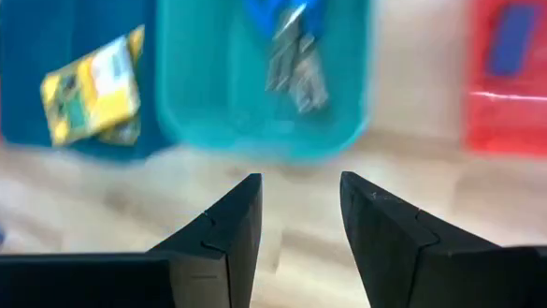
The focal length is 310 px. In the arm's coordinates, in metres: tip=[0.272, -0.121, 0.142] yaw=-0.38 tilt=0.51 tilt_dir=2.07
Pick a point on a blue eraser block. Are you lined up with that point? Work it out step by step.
Blue eraser block: pixel (515, 28)
Spot straight below the gripper: (365, 155)
Error right in the picture: about 0.098 m
Error up in the picture: about 0.090 m
Picture right, in the arm's axes = (cos(yaw), sin(yaw)) = (cos(-0.38), sin(-0.38)) = (0.929, -0.371)
Picture up, in the arm's axes = (-sin(yaw), cos(yaw)) = (0.371, 0.929)
Move = error right * picture right + error up * picture up = 0.098 * (0.929, -0.371) + 0.090 * (0.371, 0.929) = (0.124, 0.047) m
New position = tip + move = (0.272, -0.121) + (0.124, 0.047) = (0.396, -0.074) m
Length of the move = sqrt(0.124^2 + 0.047^2) = 0.133 m
Lined up (within 0.02 m)? 0.133 >= 0.02, so no
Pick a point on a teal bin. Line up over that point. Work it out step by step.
Teal bin: pixel (220, 114)
Spot straight below the gripper: (365, 155)
Error right in the picture: about -0.123 m
Error up in the picture: about 0.034 m
Picture right, in the arm's axes = (cos(yaw), sin(yaw)) = (cos(-0.38), sin(-0.38)) = (0.929, -0.371)
Picture up, in the arm's axes = (-sin(yaw), cos(yaw)) = (0.371, 0.929)
Move = error right * picture right + error up * picture up = -0.123 * (0.929, -0.371) + 0.034 * (0.371, 0.929) = (-0.102, 0.077) m
New position = tip + move = (0.272, -0.121) + (-0.102, 0.077) = (0.170, -0.044) m
Length of the move = sqrt((-0.102)^2 + 0.077^2) = 0.128 m
Lined up before the move (within 0.02 m)? 0.128 >= 0.02, so no
